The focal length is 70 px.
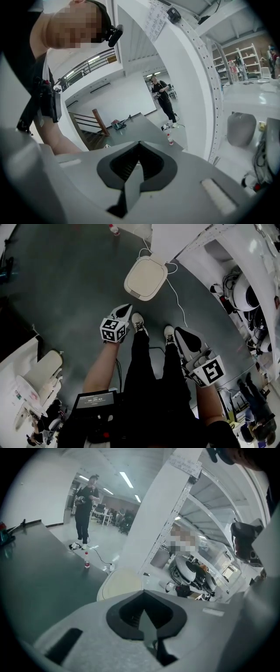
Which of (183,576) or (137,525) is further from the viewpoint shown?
(183,576)

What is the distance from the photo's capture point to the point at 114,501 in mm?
3346

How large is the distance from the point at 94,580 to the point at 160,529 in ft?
2.670

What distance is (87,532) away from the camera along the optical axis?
1.286 m

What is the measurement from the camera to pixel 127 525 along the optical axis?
4.149 metres

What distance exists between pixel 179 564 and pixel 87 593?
1.059 meters

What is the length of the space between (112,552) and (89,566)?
108.8cm

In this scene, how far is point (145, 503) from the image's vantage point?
0.376 meters

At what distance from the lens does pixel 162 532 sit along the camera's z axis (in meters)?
0.535

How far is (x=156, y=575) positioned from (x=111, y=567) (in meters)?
0.943

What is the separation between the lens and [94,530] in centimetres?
245.6

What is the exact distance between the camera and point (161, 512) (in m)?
0.391

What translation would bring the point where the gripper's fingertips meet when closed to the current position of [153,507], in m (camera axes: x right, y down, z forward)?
(0.078, -0.410, 0.271)

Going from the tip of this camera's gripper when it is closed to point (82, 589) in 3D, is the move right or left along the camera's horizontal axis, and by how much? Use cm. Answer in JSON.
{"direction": "left", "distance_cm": 57.8}

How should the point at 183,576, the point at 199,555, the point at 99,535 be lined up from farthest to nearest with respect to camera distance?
the point at 99,535 > the point at 183,576 > the point at 199,555

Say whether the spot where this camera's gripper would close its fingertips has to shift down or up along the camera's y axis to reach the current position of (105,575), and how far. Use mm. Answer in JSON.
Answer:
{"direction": "down", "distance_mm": 144}

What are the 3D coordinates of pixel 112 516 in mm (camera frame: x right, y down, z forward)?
(-1952, -2931, 3856)

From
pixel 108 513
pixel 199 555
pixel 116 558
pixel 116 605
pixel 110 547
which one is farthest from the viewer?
pixel 108 513

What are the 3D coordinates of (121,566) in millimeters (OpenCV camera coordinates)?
(-191, 70, 636)

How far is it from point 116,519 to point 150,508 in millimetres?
4635

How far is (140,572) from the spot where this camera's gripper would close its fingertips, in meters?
0.630

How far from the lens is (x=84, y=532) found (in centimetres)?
122.1

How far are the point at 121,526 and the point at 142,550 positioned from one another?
447.6cm

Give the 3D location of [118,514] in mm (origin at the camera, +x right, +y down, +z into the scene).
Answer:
(-1511, -3005, 3839)

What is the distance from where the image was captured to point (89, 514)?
3.543 feet

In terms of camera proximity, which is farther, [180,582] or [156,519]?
[180,582]

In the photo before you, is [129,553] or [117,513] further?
[117,513]
